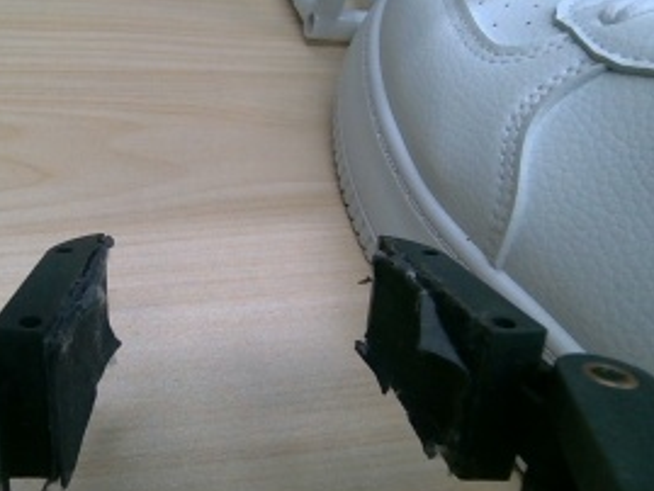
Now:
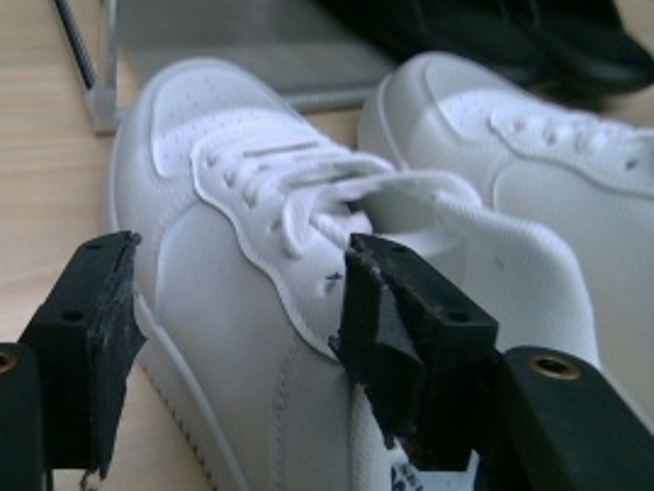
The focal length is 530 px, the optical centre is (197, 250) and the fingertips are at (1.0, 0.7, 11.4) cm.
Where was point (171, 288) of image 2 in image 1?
[547, 204]
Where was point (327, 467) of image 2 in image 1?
out of view
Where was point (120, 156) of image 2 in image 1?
[389, 43]
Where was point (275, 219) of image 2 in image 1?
out of view
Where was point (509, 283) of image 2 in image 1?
out of view
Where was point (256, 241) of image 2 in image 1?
out of view
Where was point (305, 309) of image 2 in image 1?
out of view
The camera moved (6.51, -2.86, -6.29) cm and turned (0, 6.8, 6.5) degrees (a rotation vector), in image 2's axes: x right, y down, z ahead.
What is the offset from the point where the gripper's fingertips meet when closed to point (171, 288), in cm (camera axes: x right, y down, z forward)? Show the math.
Match in image 1: (547, 204)
Lens distortion: small
Corrected for the turn = (547, 204) rotated by (0, -6.8, -6.5) degrees = (456, 174)
Disparity in x = 456 − 171 = 285 px
Pixels from centre = 456 − 197 = 259 px
Depth = (focal length × move right − pixels from centre × move ahead) / disparity = (530 × 6.51 − 259 × (-6.29)) / 285 = (3450.3 − (-1629.11)) / 285 = 5079.41 / 285 = 17.8 cm
Right of the camera = (x − centre x) × depth / focal length = (171 − 197) × 17.8 / 530 = -0.9 cm
Down from the camera = (y − centre y) × depth / focal length = (288 − 250) × 17.8 / 530 = 1.3 cm
Offset = (right, down, depth) − fingertips = (-0.9, 1.3, 17.8) − (1.0, 0.7, 11.4) = (-1.9, 0.6, 6.4) cm
Between the fingers? no
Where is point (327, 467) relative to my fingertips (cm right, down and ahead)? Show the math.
Match in image 1: out of view, so can't triangulate
Estimated depth ≈ 12.2 cm
Right of the camera = (x − centre x) × depth / focal length = (327 − 197) × 12.2 / 530 = 3.0 cm
Down from the camera = (y − centre y) × depth / focal length = (467 − 250) × 12.2 / 530 = 5.0 cm
Offset = (right, down, depth) − fingertips = (3.0, 5.0, 12.2) − (1.0, 0.7, 11.4) = (2.0, 4.3, 0.8) cm
Between the fingers? no
